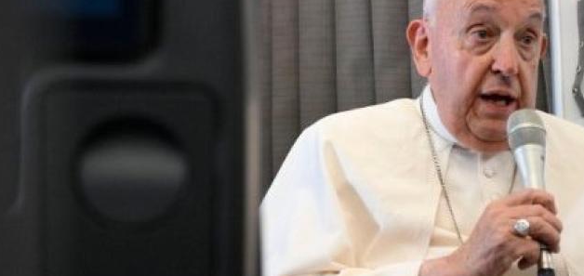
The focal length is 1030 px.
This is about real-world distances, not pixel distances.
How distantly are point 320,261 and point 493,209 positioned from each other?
14.5 inches

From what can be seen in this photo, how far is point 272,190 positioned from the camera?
2.21 meters

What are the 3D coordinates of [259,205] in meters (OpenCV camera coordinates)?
(-0.01, 0.02, 0.33)

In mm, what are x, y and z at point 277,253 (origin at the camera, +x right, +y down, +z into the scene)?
(-27, 222, 1991)

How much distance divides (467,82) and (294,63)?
2.85 feet

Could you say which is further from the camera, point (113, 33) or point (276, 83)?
point (276, 83)

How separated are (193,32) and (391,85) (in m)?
2.51

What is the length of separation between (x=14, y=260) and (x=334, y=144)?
1.84m

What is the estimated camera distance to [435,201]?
204cm

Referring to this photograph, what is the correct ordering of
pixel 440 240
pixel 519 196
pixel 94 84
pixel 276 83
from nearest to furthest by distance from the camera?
pixel 94 84
pixel 519 196
pixel 440 240
pixel 276 83

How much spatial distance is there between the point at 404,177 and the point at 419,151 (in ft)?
0.29

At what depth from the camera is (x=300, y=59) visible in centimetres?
286

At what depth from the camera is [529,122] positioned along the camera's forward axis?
1746 mm

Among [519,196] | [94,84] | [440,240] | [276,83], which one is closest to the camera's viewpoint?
[94,84]

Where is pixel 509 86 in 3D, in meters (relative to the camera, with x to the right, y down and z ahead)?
(0.44, -0.10, 2.05)

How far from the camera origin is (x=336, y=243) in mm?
1950

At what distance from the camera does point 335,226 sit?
1988 millimetres

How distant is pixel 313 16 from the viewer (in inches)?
113

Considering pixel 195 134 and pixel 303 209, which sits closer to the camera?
pixel 195 134

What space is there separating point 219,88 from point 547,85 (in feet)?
8.32

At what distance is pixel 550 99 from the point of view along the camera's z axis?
2.76m

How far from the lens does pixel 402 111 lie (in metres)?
2.27
